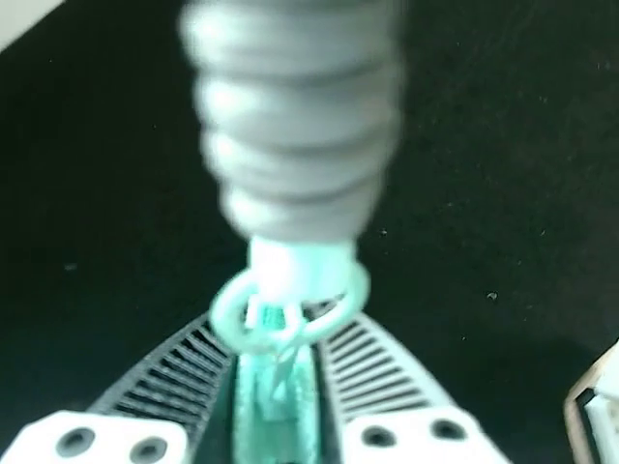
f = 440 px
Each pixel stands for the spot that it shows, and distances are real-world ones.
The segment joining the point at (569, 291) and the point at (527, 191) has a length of 7.3 cm.
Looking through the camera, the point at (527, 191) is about 31.1 cm away.
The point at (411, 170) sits 32.4 cm from the camera.
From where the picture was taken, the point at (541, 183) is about 31.1 cm away.
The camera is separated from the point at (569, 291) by 29.1 cm.
